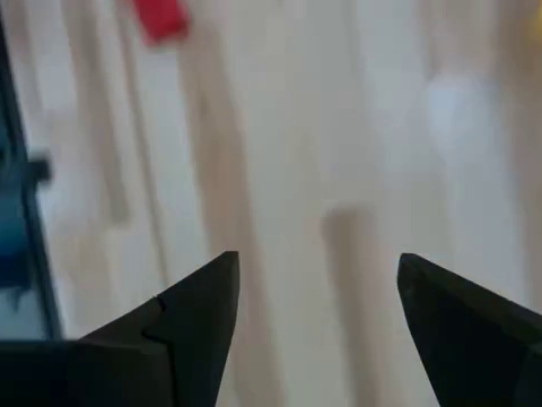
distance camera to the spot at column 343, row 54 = 258 millimeters
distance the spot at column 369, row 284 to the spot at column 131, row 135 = 215 millimeters
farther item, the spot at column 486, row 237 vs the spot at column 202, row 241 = the spot at column 202, row 241
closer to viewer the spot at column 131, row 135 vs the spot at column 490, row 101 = the spot at column 490, row 101
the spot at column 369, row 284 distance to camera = 265 millimeters
